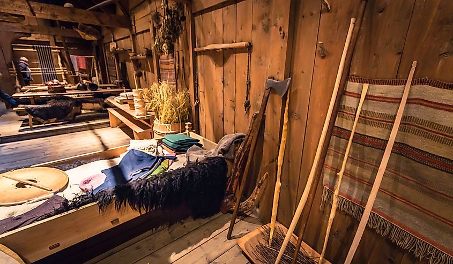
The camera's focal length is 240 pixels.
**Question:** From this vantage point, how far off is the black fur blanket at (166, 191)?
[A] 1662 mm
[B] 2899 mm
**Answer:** [A] 1662 mm

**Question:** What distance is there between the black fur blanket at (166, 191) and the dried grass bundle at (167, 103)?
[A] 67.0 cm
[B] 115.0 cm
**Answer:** [B] 115.0 cm

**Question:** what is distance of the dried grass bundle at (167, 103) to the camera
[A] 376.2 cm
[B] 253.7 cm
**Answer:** [B] 253.7 cm

